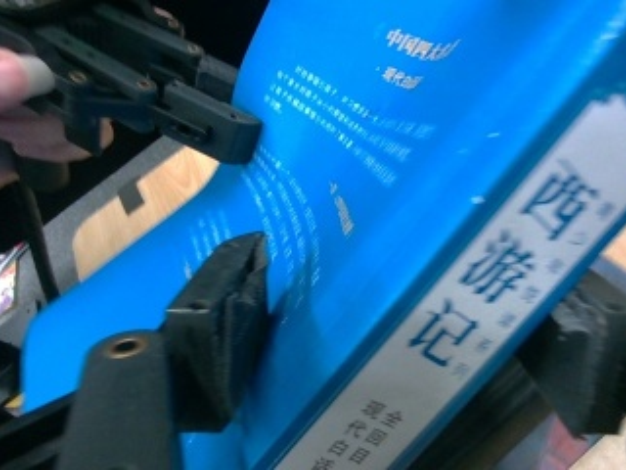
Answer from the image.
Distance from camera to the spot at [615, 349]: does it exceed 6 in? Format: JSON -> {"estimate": false}
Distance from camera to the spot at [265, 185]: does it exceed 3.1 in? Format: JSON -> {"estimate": true}
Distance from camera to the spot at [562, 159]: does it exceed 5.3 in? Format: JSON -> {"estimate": false}
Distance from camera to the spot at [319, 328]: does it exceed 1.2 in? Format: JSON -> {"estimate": true}
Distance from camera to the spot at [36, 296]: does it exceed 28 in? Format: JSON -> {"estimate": true}
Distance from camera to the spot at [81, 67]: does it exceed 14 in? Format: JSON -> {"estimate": false}
